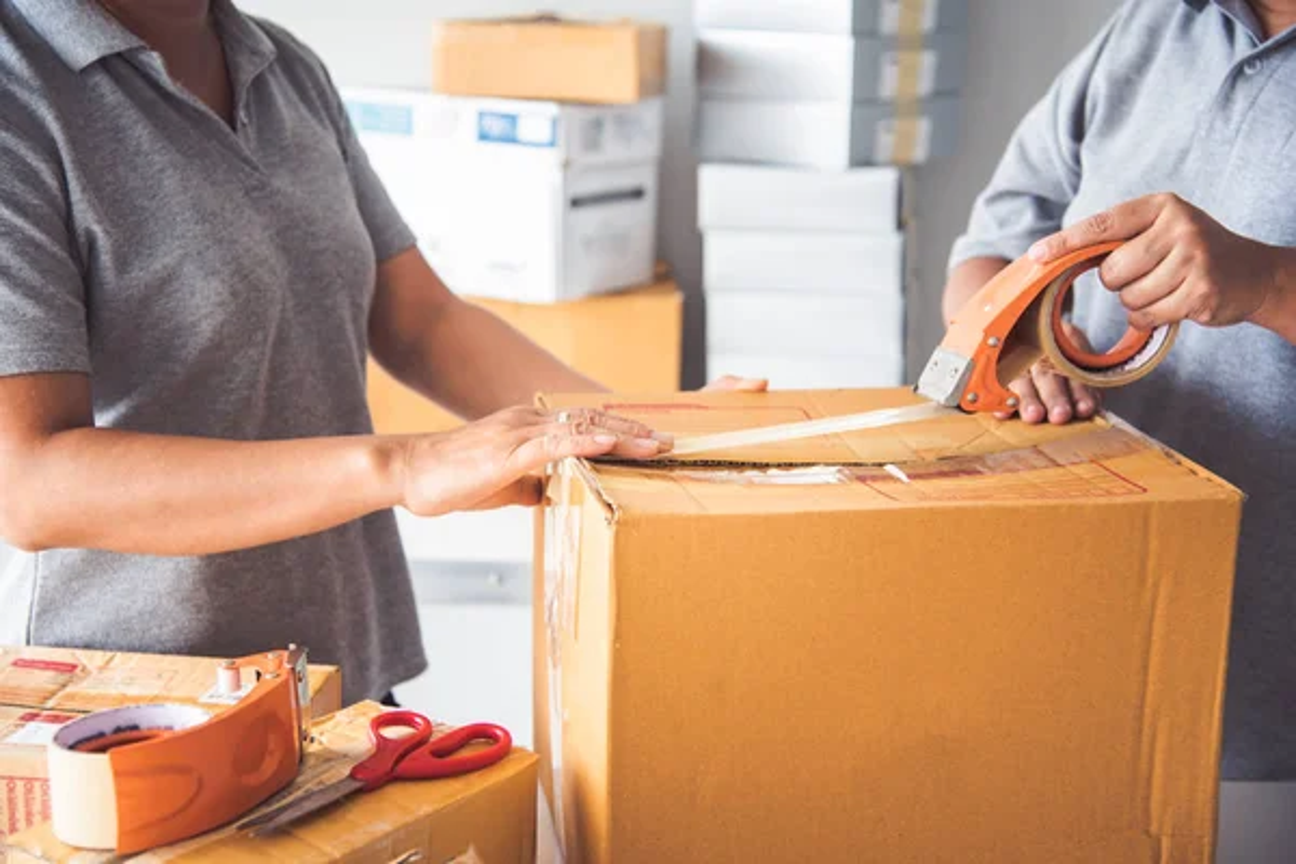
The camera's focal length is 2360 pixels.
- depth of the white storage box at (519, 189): 9.9ft
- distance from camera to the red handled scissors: 4.8ft
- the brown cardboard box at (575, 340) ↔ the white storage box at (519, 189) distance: 0.7ft
